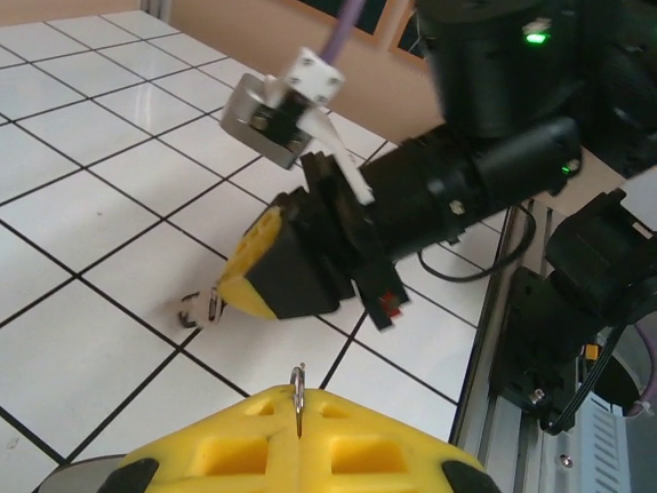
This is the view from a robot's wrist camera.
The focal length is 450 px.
How much should the hand move in the plane normal to the approach direction to point right at the silver blade at x=69, y=488?
(A) right: 0.119 meters / up: 0.148 meters
(B) left: 0.119 meters / up: 0.148 meters
(C) right: 0.119 meters / down: 0.148 meters
(D) left: 0.119 meters / down: 0.148 meters
=> D
How far must I push the gripper forward so the fingertips line up with the silver blade at x=69, y=488?
(A) 0.086 meters
(B) 0.041 meters
=> A
